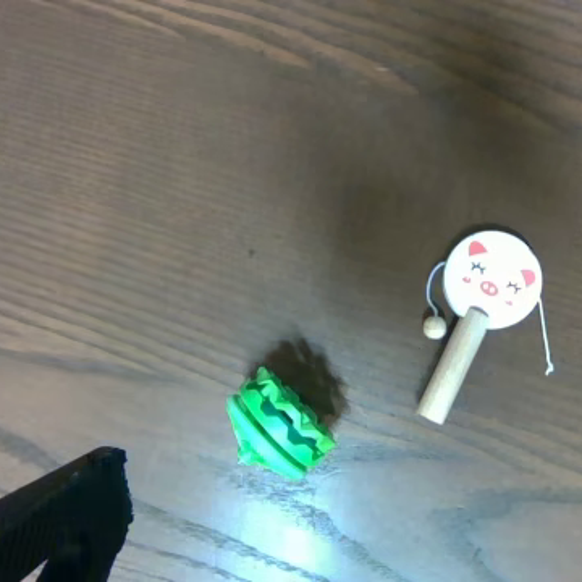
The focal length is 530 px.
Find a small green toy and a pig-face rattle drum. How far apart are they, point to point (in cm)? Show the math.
Small green toy: pixel (286, 442), depth ≈ 22.6 cm
Pig-face rattle drum: pixel (493, 274), depth ≈ 26.8 cm
Gap across the image ≈ 12.3 cm
Depth gap = 26.8 − 22.6 = 4.2 cm
Total distance = √(gap across the image² + depth gap²) = √(12.3² + 4.2²) = 13.0 cm
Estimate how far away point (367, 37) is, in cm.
28.9
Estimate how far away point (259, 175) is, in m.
0.283
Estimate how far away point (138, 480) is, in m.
0.271
